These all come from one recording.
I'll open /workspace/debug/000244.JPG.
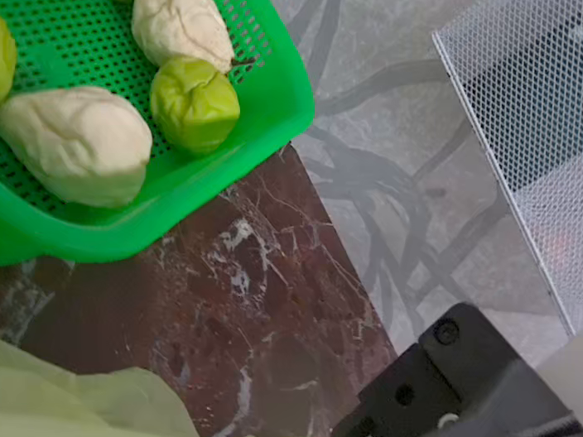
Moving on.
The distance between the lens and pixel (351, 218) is 755 mm.
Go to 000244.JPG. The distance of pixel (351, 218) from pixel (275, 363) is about 312 mm.
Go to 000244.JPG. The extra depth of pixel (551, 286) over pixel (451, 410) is 379 mm.
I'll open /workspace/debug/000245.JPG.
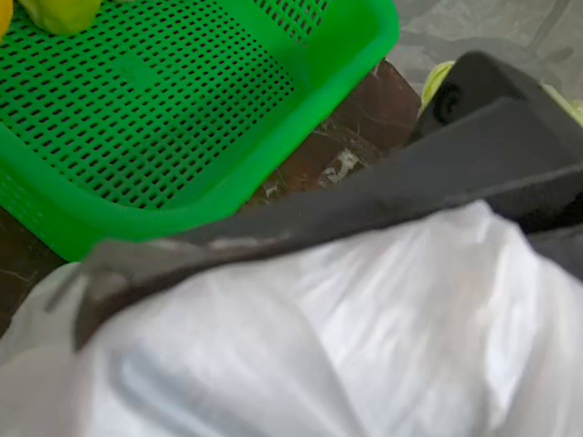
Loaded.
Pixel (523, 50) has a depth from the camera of 642 mm.
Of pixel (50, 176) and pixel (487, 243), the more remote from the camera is pixel (50, 176).
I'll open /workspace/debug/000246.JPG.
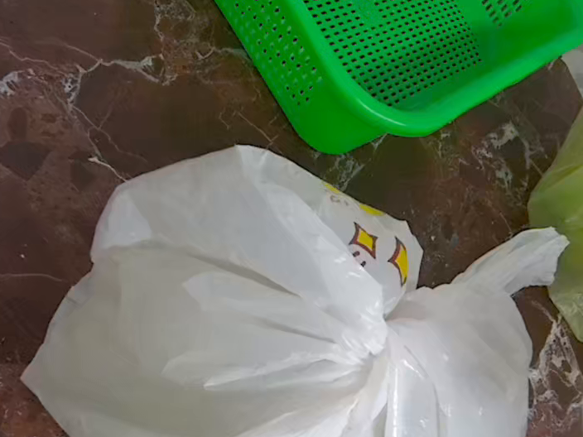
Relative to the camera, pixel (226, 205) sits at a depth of 231 mm.
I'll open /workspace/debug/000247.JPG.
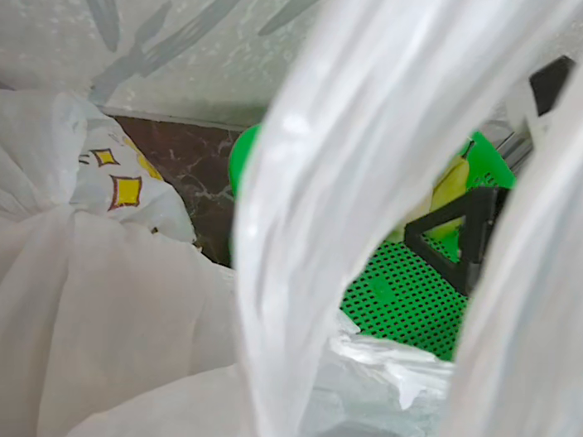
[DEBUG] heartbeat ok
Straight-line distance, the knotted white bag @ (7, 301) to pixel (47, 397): 47 mm.
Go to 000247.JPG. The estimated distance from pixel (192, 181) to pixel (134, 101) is 101 mm.
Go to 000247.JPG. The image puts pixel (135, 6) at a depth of 502 mm.
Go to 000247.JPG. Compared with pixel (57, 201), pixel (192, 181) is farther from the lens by 237 mm.
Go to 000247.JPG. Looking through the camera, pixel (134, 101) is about 575 mm away.
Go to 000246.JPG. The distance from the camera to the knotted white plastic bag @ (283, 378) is 213 mm.
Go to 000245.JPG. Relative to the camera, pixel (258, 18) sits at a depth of 549 mm.
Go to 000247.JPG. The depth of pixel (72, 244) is 292 mm.
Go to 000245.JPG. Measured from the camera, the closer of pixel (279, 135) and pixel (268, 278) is pixel (268, 278).
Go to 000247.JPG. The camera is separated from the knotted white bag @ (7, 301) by 270 mm.
